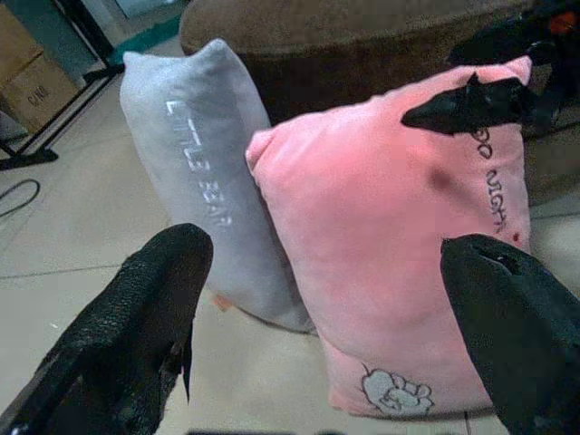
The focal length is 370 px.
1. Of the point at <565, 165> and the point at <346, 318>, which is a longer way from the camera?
It would be the point at <565, 165>.
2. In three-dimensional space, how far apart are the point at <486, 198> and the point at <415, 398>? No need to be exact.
I get 24cm.
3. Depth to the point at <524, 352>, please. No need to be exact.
Maybe 7cm.
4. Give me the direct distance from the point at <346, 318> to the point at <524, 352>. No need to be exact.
About 34cm, straight-line.
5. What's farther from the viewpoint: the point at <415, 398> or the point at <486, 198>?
It's the point at <415, 398>.
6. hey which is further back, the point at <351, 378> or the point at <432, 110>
I'd go with the point at <351, 378>.
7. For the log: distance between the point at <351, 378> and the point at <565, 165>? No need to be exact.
Roughly 37cm in a straight line.
